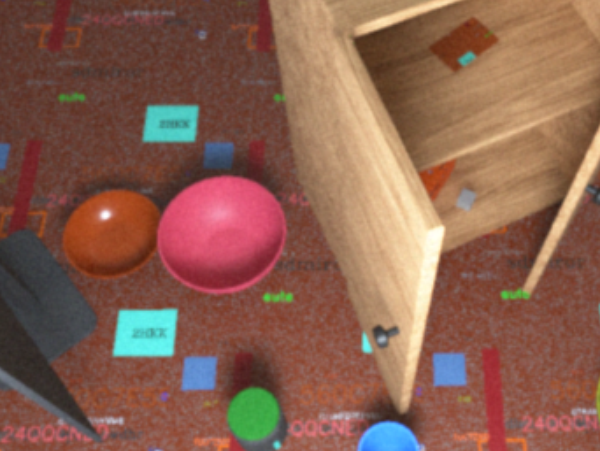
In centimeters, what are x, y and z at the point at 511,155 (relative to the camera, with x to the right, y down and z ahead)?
(36.0, -11.9, 136.7)

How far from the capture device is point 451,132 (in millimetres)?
1030

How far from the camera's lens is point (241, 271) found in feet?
4.335

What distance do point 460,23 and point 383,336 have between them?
18.10 inches

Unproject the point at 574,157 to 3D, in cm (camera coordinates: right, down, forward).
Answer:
(44.3, -11.0, 128.3)

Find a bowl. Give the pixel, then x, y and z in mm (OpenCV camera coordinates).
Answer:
[113,234], at (-295, 13, 1366)

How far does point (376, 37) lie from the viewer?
3.614 ft

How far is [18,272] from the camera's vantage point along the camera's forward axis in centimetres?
134.3

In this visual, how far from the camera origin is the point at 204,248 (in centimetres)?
134.4

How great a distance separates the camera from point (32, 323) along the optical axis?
1305 millimetres

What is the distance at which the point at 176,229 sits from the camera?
132.4 centimetres

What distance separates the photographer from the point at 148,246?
4.417 feet
